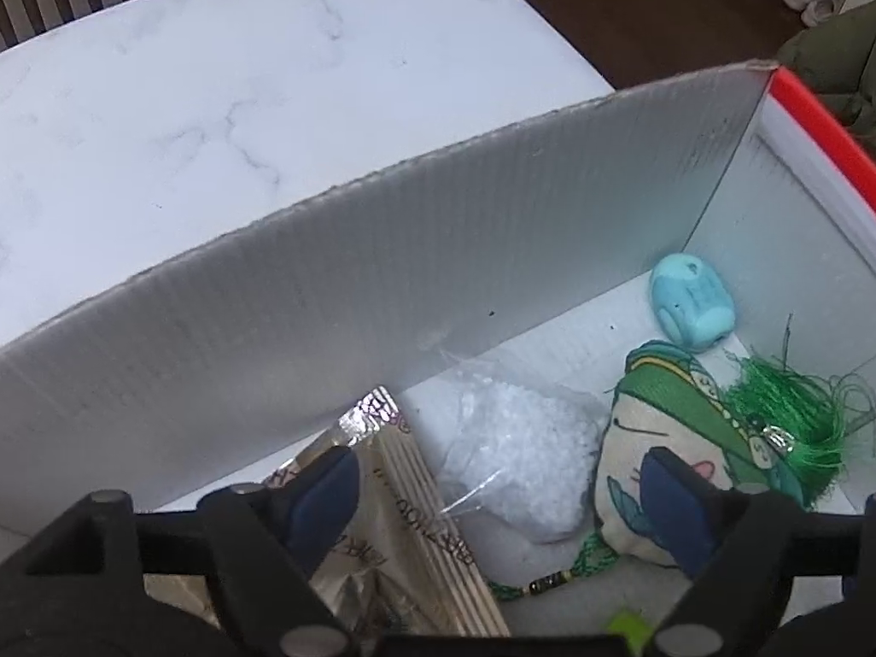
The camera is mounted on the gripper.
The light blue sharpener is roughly 3 cm across.
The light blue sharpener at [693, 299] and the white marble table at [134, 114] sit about 28 cm from each other.
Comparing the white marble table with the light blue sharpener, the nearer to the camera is the light blue sharpener.
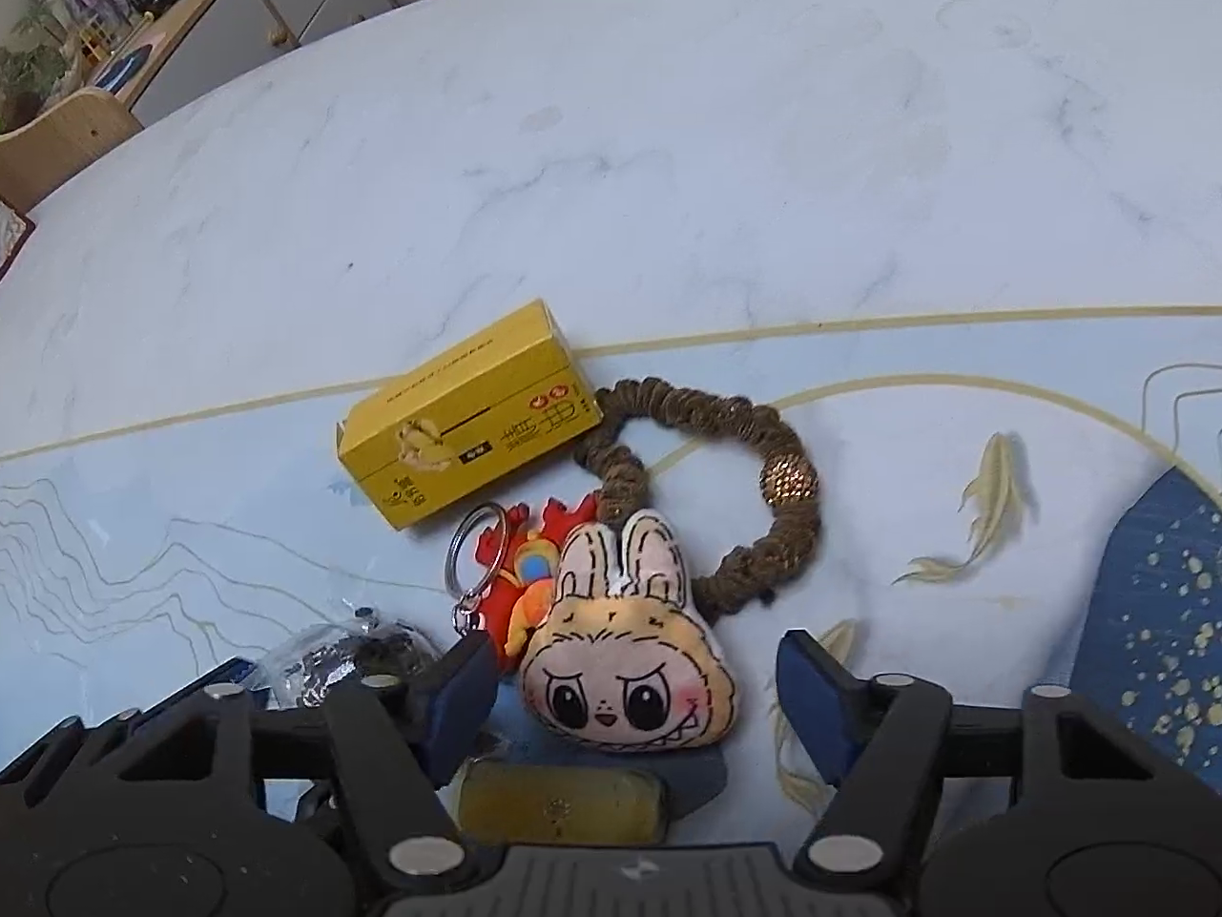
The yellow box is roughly 4 cm across.
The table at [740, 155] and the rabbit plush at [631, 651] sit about 19 cm from each other.
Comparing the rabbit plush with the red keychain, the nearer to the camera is the rabbit plush.
